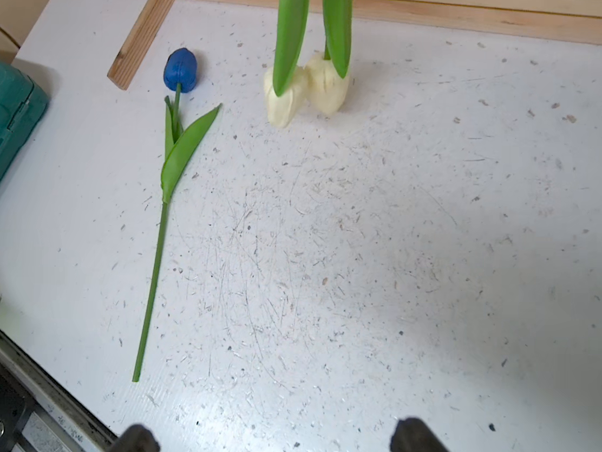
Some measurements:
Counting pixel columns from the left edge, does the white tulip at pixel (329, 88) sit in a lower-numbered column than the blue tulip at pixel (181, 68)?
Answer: No
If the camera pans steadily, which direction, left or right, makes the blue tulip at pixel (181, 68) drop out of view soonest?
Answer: Right
